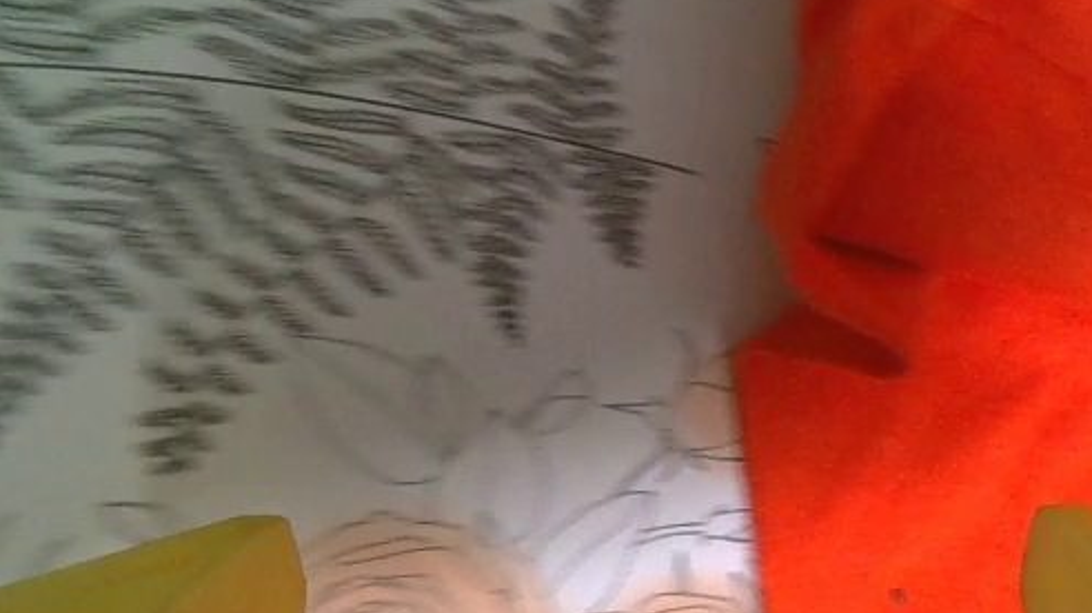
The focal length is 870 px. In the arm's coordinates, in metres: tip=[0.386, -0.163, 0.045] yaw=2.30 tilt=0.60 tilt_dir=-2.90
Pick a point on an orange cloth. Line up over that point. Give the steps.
Orange cloth: at (1059, 172)
Going straight down, the gripper lands at: (598, 495)
Gap right in the picture ≈ 0.056 m
Gap up in the picture ≈ 0.042 m
Picture right, in the arm's axes = (cos(yaw), sin(yaw)) = (cos(2.30), sin(2.30)) = (-0.666, 0.746)
Picture up, in the arm's axes = (-sin(yaw), cos(yaw)) = (-0.746, -0.666)
Move = gap right × picture right + gap up × picture up = 0.056 × (-0.666, 0.746) + 0.042 × (-0.746, -0.666) = (-0.069, 0.014) m
Target = tip + move = (0.386, -0.163) + (-0.069, 0.014) = (0.317, -0.149) m
Length of the move = √((-0.069)² + 0.014²) = 0.070 m
Already lined up (within 0.02 m)? 0.070 ≥ 0.02, so no
